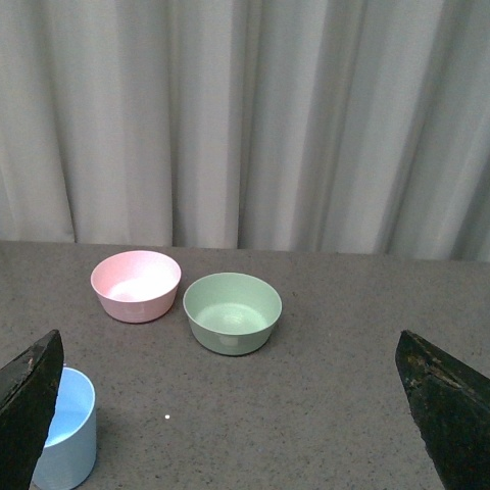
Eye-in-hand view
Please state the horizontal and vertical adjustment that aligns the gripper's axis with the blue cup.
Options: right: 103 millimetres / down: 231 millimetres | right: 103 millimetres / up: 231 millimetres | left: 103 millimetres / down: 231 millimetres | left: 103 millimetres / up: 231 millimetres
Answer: left: 103 millimetres / down: 231 millimetres
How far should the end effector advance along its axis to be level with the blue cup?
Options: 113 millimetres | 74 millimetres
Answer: 113 millimetres
